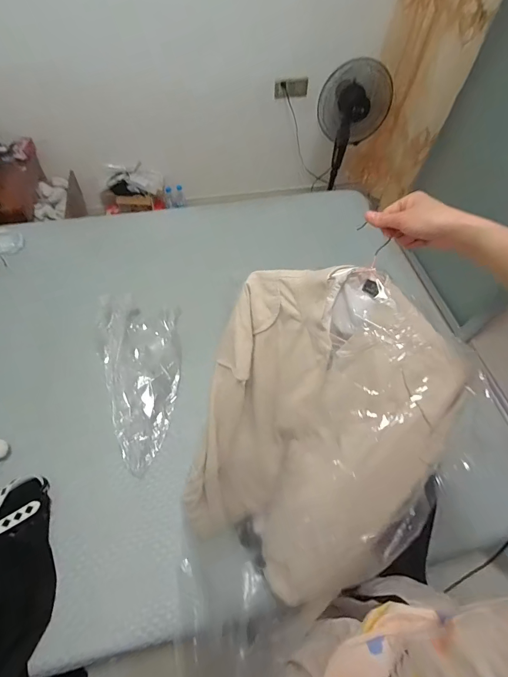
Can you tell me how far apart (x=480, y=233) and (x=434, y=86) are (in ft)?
5.48

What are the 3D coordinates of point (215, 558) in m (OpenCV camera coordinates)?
(-0.086, 0.494, 0.779)

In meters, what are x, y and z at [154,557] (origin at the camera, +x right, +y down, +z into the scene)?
(-0.264, 0.583, 0.925)

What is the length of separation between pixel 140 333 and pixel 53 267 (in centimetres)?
62.7

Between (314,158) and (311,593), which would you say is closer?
(311,593)

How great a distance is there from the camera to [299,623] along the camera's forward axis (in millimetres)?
741

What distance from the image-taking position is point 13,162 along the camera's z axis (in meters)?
1.68

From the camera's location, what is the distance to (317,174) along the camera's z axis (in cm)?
212.8

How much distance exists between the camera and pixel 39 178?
1746 mm

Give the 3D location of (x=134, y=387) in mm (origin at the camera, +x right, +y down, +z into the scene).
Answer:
(-370, 153, 1080)

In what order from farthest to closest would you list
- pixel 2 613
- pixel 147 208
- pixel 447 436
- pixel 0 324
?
1. pixel 147 208
2. pixel 0 324
3. pixel 2 613
4. pixel 447 436

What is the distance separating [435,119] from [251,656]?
213.5 cm

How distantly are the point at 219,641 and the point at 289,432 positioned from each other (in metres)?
0.44

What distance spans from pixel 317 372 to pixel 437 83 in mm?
1699

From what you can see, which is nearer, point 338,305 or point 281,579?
point 338,305

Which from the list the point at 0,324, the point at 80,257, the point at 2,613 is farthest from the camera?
the point at 80,257

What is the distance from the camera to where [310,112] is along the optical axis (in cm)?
189.7

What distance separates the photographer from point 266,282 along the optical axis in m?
0.63

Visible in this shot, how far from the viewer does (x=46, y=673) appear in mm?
763

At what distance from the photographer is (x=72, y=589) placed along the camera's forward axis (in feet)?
2.84

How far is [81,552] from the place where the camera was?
3.011 ft

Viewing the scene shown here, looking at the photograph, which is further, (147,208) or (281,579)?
(147,208)

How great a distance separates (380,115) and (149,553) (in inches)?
78.13
